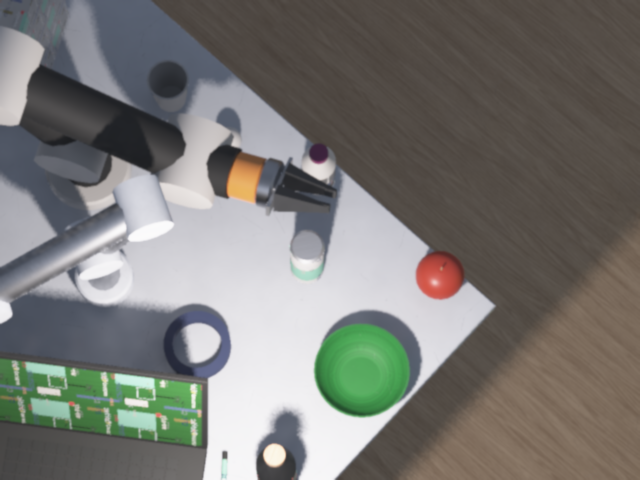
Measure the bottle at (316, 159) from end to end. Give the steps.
Physical size ≈ 5.6 cm
Opposite edges: (304, 152), (335, 170)
Apparent size = √((335 - 304)² + (170 - 152)²) = 36 px
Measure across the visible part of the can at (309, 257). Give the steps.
Physical size ≈ 5.0 cm
Opposite edges: (290, 257), (323, 257)
Apparent size = 323 - 290 = 33 px
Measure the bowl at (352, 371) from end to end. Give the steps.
Physical size ≈ 14.6 cm
Opposite edges: (314, 371), (409, 371)
Apparent size = 409 - 314 = 95 px
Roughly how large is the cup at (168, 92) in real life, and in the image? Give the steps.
Physical size ≈ 8.4 cm
Opposite edges: (168, 60), (168, 111)
Apparent size = 111 - 60 = 51 px
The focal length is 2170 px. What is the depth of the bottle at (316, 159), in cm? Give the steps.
Depth = focal length × physical size / apparent size = 2170 × 5.6 / 36 = 337.6 cm
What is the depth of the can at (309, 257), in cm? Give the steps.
Depth = focal length × physical size / apparent size = 2170 × 5.0 / 33 = 328.8 cm
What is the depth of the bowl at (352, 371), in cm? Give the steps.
Depth = focal length × physical size / apparent size = 2170 × 14.6 / 95 = 333.5 cm
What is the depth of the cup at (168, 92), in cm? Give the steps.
Depth = focal length × physical size / apparent size = 2170 × 8.4 / 51 = 357.4 cm
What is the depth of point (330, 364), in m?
3.361
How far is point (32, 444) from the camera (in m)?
3.327
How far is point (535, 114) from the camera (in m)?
4.472
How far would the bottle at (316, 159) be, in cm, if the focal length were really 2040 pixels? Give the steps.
Depth = focal length × physical size / apparent size = 2040 × 5.6 / 36 = 317.3 cm
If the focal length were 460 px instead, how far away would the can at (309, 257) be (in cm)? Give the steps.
Depth = focal length × physical size / apparent size = 460 × 5.0 / 33 = 69.7 cm
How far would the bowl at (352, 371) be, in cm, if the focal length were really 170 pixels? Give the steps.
Depth = focal length × physical size / apparent size = 170 × 14.6 / 95 = 26.1 cm
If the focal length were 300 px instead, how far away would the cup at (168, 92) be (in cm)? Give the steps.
Depth = focal length × physical size / apparent size = 300 × 8.4 / 51 = 49.4 cm
